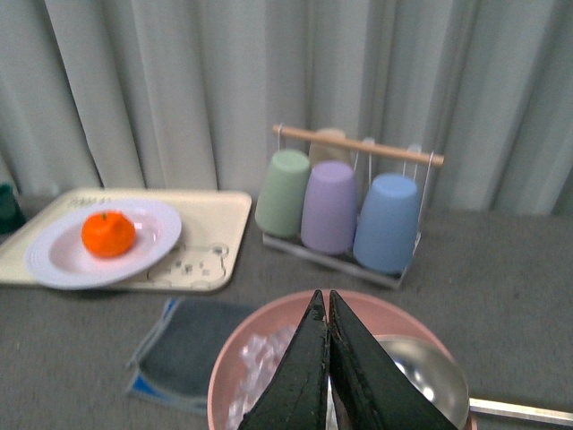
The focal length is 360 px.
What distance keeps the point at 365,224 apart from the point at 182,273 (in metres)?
0.28

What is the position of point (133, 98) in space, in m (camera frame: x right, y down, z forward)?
(-0.271, -0.213, 0.626)

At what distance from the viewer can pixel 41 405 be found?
362 mm

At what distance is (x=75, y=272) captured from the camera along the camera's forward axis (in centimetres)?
51.8

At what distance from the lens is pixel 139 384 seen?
1.221ft

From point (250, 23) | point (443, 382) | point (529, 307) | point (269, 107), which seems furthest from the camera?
point (269, 107)

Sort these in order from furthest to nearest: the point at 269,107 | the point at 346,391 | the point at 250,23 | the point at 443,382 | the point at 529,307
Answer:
the point at 269,107 → the point at 250,23 → the point at 529,307 → the point at 443,382 → the point at 346,391

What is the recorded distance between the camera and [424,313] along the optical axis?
1.513 feet

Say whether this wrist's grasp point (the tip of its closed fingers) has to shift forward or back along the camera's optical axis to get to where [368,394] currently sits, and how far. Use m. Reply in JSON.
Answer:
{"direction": "back", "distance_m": 0.036}

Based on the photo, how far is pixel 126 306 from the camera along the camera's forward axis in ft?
1.57

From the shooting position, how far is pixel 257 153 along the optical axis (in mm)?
655

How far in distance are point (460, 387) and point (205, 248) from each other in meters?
0.42

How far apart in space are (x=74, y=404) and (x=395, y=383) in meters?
0.41

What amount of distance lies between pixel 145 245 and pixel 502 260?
1.873 ft

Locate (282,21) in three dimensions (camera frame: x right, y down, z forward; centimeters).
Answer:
(-0.7, -29.7, 53.0)

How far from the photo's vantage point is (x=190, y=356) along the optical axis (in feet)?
1.30

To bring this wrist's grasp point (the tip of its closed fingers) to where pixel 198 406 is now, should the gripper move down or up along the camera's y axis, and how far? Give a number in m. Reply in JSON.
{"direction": "down", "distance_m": 0.164}

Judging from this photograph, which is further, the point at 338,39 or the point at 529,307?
the point at 338,39

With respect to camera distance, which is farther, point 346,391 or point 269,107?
point 269,107

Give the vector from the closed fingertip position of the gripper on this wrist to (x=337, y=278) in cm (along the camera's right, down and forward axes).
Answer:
(6.5, 6.3, 42.0)

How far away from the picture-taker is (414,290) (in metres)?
0.50

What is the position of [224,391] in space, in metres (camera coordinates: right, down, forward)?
(-0.051, 0.141, 0.290)

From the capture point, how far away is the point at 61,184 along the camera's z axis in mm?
728

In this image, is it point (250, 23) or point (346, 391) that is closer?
point (346, 391)

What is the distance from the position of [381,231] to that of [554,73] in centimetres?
42.8

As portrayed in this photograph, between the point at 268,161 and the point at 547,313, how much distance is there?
48.1 cm

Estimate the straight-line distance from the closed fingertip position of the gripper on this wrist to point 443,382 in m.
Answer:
0.23
